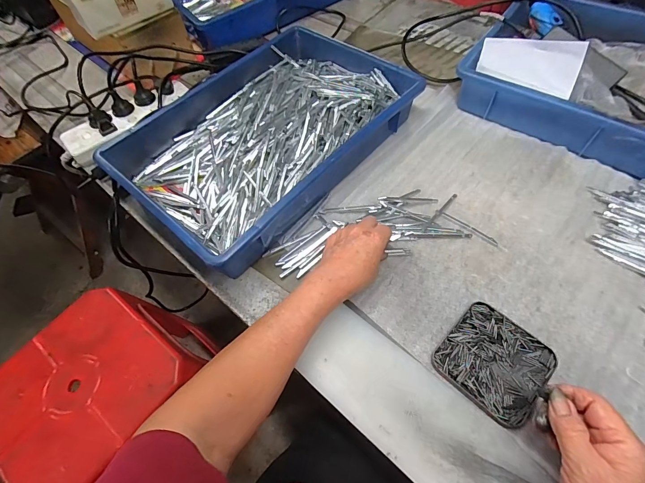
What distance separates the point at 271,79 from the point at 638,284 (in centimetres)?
60.1

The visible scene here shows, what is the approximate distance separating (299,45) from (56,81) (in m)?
0.495

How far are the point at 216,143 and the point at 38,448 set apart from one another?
0.529 m

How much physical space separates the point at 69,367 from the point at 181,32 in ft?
2.082

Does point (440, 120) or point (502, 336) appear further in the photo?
point (440, 120)

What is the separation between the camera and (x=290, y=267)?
0.442 m

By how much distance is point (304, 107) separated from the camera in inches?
21.35

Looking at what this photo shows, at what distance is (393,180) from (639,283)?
0.326 meters

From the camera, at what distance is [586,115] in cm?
45.3

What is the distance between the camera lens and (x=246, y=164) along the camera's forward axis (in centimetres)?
51.3

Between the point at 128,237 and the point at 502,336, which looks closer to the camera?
the point at 502,336

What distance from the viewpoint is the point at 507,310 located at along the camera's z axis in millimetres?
399

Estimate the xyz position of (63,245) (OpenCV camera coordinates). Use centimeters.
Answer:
(-89.6, 1.3, 116.0)

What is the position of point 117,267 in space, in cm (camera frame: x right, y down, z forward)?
(-71.3, 9.1, 116.7)

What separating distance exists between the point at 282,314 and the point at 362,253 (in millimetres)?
110

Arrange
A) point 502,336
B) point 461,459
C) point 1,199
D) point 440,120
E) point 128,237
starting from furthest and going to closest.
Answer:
point 1,199, point 128,237, point 440,120, point 502,336, point 461,459

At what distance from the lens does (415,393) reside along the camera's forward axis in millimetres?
352

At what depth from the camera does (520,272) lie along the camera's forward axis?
16.57 inches

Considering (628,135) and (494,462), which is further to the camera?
(628,135)

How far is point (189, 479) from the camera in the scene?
220mm

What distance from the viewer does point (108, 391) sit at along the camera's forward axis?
0.538m

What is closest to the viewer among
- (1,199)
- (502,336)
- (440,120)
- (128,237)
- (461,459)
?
(461,459)

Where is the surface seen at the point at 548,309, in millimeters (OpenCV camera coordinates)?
(265, 80, 393)
